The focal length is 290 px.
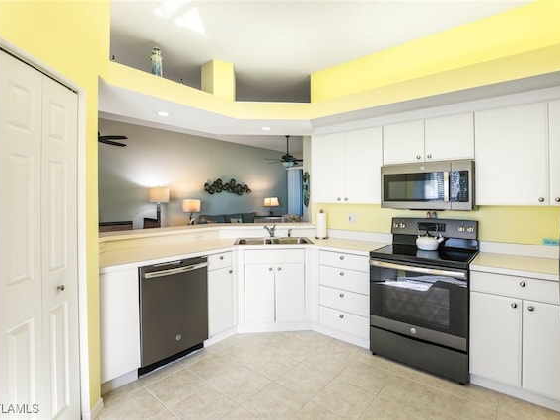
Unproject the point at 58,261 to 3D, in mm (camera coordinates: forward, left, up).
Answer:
(1629, 1239, -291)

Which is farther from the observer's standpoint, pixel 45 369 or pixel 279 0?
pixel 279 0

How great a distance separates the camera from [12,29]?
1.21 m

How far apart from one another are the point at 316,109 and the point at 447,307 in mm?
2129

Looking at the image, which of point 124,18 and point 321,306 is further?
point 321,306

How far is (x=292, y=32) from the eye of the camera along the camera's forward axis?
8.12 ft

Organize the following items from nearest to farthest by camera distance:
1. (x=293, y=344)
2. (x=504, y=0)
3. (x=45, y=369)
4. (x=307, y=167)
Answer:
(x=45, y=369)
(x=504, y=0)
(x=293, y=344)
(x=307, y=167)

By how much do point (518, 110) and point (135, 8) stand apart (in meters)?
3.03

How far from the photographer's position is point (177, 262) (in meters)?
2.45

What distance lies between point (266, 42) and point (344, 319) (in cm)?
274

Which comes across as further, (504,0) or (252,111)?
(252,111)

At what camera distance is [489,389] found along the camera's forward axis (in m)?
2.06

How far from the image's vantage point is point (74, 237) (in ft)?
5.78

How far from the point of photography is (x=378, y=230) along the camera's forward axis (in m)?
3.15

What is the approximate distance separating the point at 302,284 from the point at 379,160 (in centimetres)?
152

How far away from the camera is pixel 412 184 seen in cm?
261

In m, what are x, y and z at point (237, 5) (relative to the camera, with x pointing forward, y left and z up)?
(2.13, 0.32, 1.52)

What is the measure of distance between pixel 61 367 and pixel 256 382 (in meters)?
1.27

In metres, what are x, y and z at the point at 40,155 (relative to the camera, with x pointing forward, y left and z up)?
(1.47, 1.21, 0.28)

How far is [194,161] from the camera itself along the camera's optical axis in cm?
635

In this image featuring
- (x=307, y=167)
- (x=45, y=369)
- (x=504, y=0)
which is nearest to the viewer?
(x=45, y=369)

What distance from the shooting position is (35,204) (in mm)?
1440

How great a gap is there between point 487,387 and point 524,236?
1240 millimetres
